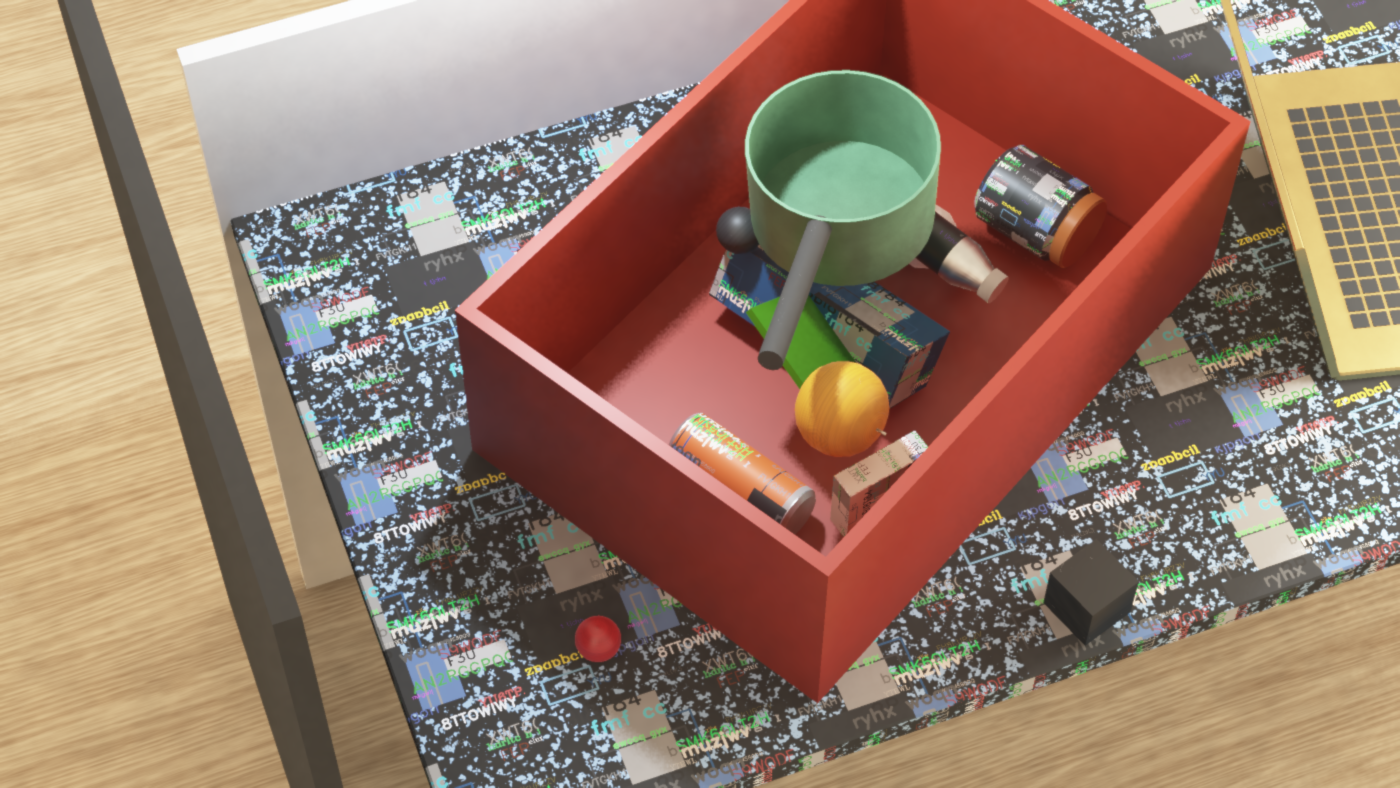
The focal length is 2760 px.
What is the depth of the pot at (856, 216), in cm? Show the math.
Physical span ~ 15.9 cm
Edge pixels: (752, 223), (934, 212)
Span in pixels = sqrt((934 - 752)**2 + (223 - 212)**2) = 182 px
Depth = focal length * physical span / span in pixels = 2760 * 15.9 / 182 = 241.1 cm
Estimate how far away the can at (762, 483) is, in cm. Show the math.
Physical span ~ 14.1 cm
Edge pixels: (681, 425), (809, 516)
Span in pixels = sqrt((809 - 681)**2 + (516 - 425)**2) = 157 px
Depth = focal length * physical span / span in pixels = 2760 * 14.1 / 157 = 247.9 cm
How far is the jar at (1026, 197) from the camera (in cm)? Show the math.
Physical span ~ 11.8 cm
Edge pixels: (987, 172), (1092, 239)
Span in pixels = sqrt((1092 - 987)**2 + (239 - 172)**2) = 125 px
Depth = focal length * physical span / span in pixels = 2760 * 11.8 / 125 = 260.5 cm
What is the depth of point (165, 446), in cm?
335.1
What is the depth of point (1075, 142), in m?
2.61
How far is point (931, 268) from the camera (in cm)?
252.9
